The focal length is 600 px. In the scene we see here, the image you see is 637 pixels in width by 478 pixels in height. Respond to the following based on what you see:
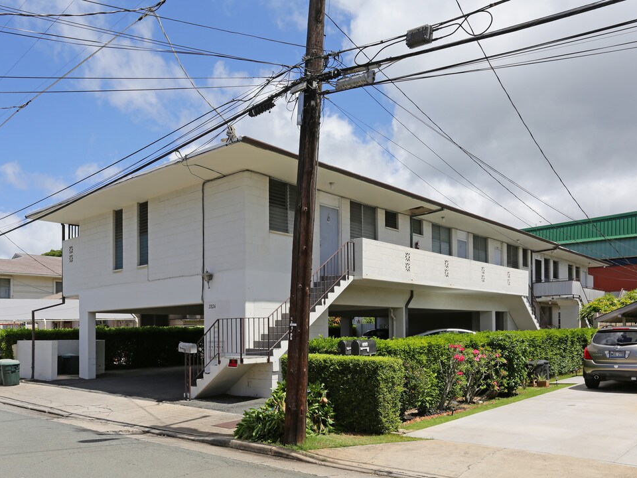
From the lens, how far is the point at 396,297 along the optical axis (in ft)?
68.1

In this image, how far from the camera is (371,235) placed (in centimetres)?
2087

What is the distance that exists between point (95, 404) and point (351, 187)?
30.8 ft

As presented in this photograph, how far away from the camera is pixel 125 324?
142 ft

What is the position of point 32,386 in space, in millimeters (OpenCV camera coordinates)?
(-9243, 4756, 19323)

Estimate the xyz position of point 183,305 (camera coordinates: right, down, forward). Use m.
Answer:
(-4.46, 2.21, 19.74)

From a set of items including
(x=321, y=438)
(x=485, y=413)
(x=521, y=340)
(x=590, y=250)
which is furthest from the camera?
(x=590, y=250)

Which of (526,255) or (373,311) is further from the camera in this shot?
(526,255)

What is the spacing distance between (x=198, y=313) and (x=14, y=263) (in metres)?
21.7

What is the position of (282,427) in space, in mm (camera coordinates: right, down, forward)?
(-601, 3138, 9923)

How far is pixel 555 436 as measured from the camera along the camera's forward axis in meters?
9.71

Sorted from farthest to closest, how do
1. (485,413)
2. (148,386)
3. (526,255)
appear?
(526,255) > (148,386) > (485,413)

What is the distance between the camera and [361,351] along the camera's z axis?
11335 millimetres

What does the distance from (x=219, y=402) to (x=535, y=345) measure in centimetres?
915

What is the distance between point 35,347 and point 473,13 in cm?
1955

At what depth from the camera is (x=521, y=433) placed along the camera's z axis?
10027 mm

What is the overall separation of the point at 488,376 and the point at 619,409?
295 centimetres

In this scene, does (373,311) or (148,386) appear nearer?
(148,386)

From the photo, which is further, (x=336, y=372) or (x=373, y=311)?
(x=373, y=311)

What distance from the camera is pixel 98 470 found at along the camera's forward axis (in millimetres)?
7972

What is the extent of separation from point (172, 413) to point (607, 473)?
29.7ft

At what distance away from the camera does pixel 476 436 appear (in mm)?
9880

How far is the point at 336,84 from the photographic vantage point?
1018 centimetres
